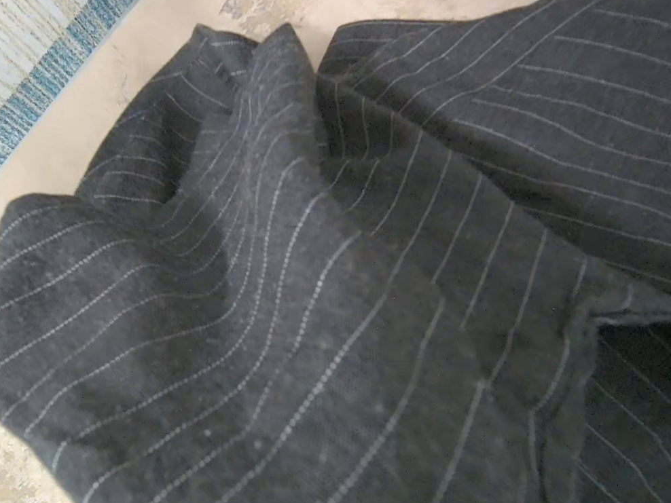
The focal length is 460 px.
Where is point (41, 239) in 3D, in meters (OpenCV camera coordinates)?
(-0.080, -0.003, 0.112)

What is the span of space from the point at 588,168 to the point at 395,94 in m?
0.088

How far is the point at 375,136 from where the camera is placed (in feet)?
0.695

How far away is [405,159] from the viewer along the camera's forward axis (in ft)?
0.641

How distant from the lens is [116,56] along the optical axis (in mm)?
363

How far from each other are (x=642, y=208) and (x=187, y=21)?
315 mm

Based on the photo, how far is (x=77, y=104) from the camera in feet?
1.176

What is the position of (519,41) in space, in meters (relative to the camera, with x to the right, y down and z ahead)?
(0.080, -0.088, 0.235)

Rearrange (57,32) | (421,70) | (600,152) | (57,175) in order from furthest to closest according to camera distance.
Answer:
1. (57,32)
2. (57,175)
3. (421,70)
4. (600,152)

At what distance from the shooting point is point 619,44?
0.721 ft

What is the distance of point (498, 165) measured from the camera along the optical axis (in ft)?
0.697

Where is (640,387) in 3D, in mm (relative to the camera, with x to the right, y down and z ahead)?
(98, 43, 170)

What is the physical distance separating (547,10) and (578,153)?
0.231 ft

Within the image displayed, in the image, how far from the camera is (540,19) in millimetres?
236

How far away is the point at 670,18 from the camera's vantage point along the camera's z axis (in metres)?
0.218

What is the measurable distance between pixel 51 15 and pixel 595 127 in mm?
445

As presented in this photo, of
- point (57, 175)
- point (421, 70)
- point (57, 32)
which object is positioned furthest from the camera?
point (57, 32)

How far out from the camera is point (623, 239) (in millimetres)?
194

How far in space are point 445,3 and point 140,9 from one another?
24.5cm

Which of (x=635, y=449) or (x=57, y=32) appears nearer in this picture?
(x=635, y=449)

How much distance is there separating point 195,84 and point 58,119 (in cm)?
17.6

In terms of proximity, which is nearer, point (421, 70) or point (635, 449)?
point (635, 449)

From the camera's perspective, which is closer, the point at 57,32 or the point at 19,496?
the point at 19,496
